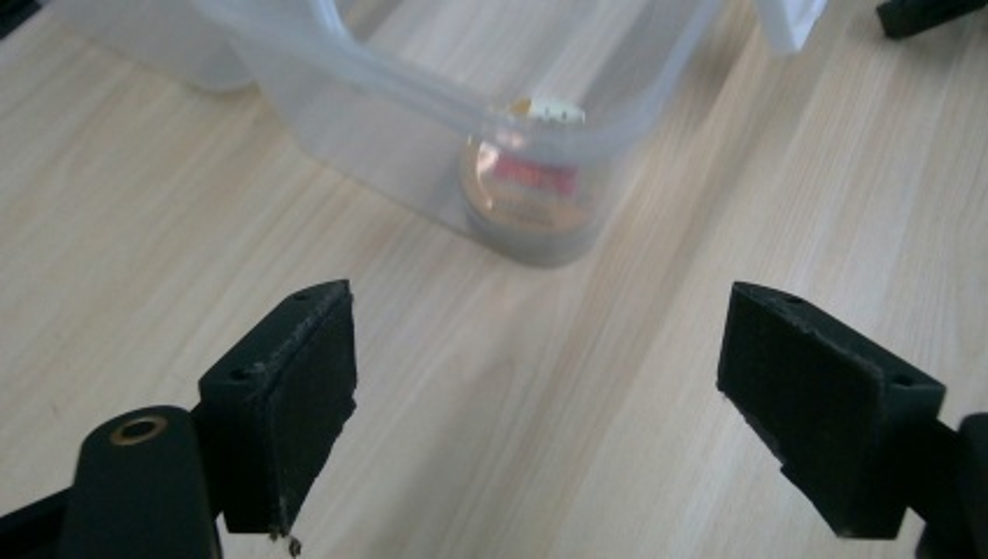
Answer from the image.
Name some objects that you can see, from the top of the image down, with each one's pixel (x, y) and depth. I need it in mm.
clear plastic container: [168, 36]; 303 mm
clear plastic container: [509, 124]; 151 mm
black plastic object: [271, 411]; 78 mm
black plastic object: [849, 422]; 82 mm
black plastic object: [140, 485]; 64 mm

